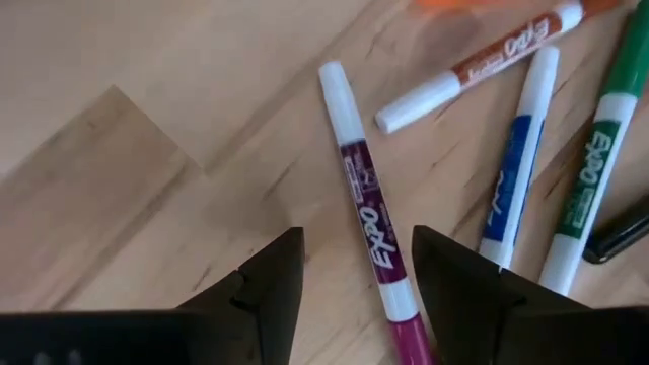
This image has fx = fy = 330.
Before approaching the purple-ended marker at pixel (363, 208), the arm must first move 0.001 meters to the right and 0.008 meters up.
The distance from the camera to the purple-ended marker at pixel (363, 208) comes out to 0.113 meters.
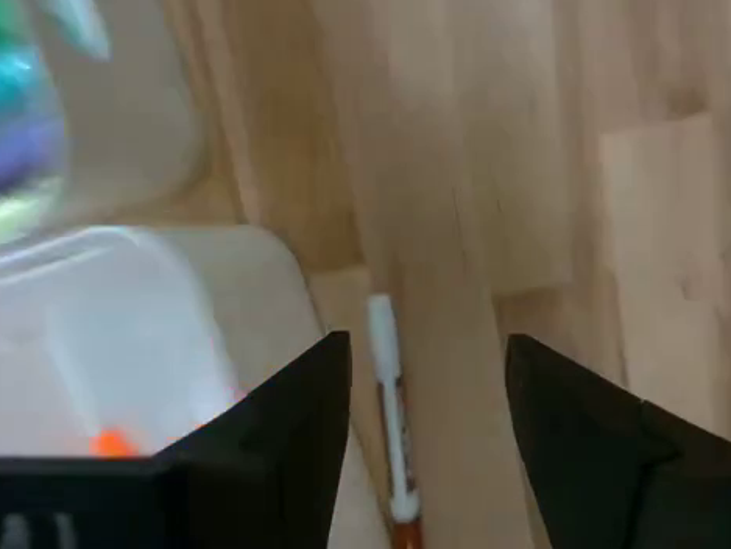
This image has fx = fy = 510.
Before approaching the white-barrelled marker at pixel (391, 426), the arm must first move 0.010 meters to the left and 0.072 meters down.
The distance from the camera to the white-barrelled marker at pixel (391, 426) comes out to 0.202 meters.
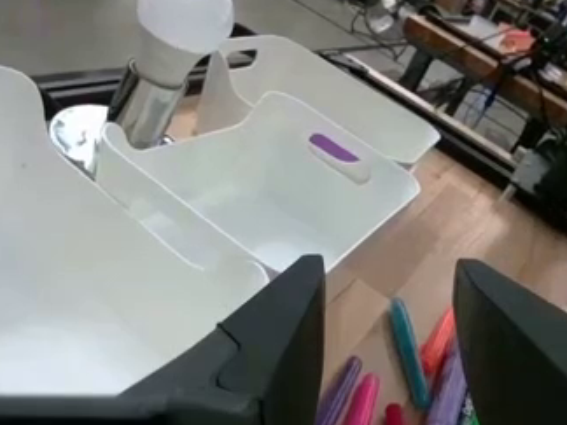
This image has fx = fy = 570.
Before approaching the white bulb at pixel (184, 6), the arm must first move 0.107 meters to the left and 0.043 meters up.
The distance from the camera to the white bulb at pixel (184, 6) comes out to 0.328 meters.
